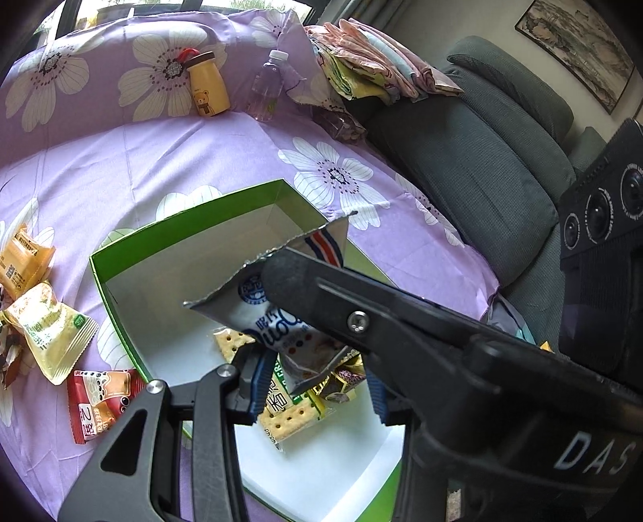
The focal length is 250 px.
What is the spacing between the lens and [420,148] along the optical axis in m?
0.61

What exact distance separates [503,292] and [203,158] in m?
0.80

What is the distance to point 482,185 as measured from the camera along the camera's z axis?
541 mm

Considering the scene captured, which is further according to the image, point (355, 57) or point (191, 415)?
point (355, 57)

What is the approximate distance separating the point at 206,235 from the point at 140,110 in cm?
37.0

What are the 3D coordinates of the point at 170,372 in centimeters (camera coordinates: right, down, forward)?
(-11.9, 8.6, 15.2)

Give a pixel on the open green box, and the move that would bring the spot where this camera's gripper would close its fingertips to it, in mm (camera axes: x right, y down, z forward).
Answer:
[185, 217], offset (-108, -71, 40)

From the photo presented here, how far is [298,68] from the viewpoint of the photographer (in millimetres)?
417

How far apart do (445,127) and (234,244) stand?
2.215 feet

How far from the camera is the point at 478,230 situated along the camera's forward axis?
558mm

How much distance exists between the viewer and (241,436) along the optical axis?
147 millimetres

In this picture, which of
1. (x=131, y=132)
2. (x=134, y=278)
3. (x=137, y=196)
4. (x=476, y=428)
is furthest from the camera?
(x=131, y=132)

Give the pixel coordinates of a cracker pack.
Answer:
(289, 418)

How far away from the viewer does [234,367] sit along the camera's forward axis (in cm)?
7.8

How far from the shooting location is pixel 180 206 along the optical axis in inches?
9.68

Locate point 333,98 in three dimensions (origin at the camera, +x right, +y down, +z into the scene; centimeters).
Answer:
(2.8, -42.9, 54.1)

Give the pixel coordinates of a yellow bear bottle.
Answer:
[207,86]

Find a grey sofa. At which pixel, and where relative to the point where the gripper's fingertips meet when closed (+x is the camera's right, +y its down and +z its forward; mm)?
(482, 180), offset (435, -257, 410)

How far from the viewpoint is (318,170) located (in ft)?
1.37

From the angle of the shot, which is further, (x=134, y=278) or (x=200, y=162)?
(x=200, y=162)

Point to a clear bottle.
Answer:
(267,88)

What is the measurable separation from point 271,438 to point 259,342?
0.378 ft
